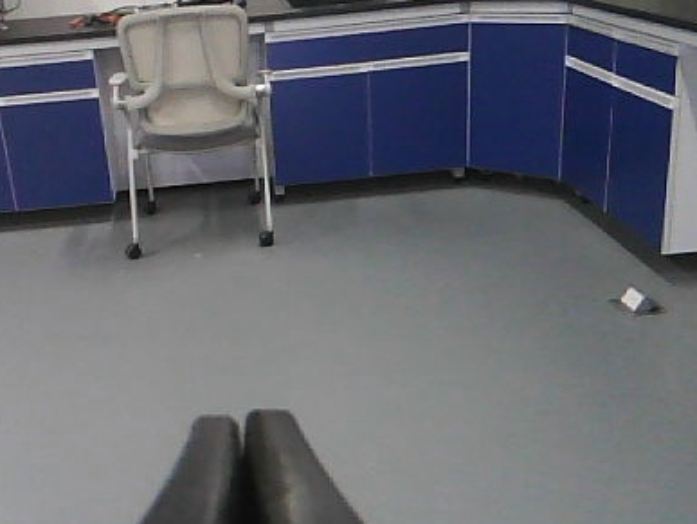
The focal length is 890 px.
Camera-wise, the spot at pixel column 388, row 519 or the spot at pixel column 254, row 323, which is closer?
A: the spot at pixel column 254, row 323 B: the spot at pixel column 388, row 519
B

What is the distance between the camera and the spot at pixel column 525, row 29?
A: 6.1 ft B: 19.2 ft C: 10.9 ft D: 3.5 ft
C

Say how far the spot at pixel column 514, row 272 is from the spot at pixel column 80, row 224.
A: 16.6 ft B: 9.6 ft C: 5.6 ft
C

